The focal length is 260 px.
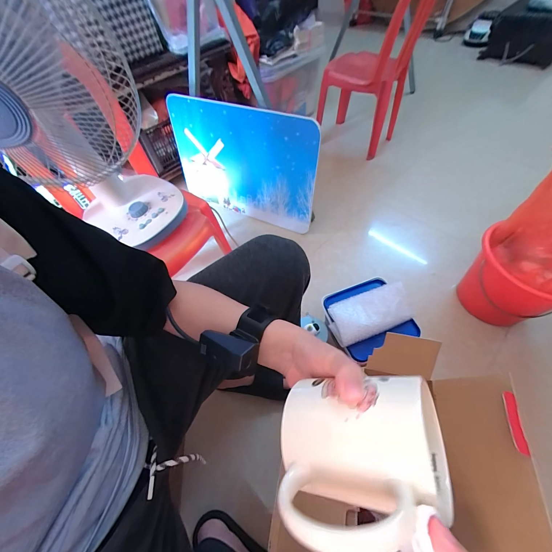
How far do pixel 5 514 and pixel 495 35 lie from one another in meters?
2.87

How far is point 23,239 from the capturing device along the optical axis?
191 mm

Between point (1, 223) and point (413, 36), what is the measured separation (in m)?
1.41

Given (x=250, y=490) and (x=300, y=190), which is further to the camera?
(x=300, y=190)

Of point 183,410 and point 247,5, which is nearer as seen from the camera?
point 183,410

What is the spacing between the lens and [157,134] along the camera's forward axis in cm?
96.5

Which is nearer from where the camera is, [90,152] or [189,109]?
[90,152]

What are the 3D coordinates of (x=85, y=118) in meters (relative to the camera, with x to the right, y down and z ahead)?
(-0.312, -0.258, 0.420)

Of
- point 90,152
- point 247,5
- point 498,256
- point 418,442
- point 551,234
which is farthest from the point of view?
point 247,5

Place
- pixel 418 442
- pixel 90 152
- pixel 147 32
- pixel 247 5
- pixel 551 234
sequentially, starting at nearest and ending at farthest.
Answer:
pixel 418 442
pixel 90 152
pixel 551 234
pixel 147 32
pixel 247 5

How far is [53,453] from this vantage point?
19.8 cm

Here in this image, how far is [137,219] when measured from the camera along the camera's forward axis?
568mm

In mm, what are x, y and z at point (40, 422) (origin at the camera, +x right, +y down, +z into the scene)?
(-167, 105, 183)

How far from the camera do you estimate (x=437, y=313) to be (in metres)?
0.77

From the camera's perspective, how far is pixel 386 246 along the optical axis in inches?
35.76

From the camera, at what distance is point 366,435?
0.17 metres

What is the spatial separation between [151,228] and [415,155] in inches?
46.70

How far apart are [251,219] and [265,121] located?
362 millimetres

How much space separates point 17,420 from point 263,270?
0.27 m

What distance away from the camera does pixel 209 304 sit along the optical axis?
0.33m

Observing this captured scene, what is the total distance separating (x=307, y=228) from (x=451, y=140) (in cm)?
88.2

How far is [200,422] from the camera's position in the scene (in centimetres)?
64.5

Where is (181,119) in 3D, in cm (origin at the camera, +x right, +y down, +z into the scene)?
(-31.3, -52.0, 85.5)
